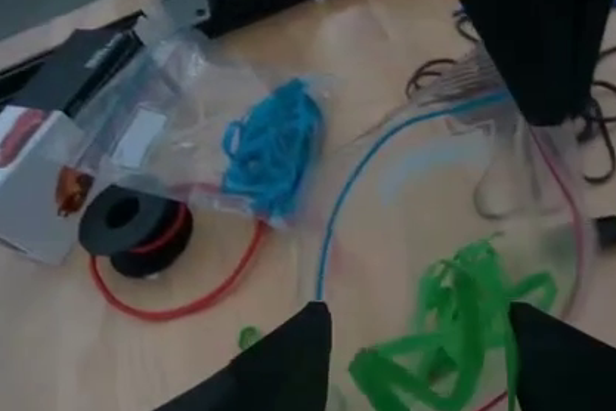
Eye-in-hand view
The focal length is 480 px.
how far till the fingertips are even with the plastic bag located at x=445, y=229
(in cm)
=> 19 cm
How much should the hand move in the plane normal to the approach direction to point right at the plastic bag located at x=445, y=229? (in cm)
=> 3 cm right, then 4 cm down
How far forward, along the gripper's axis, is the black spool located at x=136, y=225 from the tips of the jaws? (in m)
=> 0.20 m
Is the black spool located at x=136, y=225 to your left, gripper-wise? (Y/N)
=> Y
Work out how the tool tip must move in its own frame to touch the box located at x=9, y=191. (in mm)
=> 262 mm left, then 23 mm down, then 213 mm forward
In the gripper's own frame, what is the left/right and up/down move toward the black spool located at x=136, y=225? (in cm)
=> 17 cm left, then 4 cm down
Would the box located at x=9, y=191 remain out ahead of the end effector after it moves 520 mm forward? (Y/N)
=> N
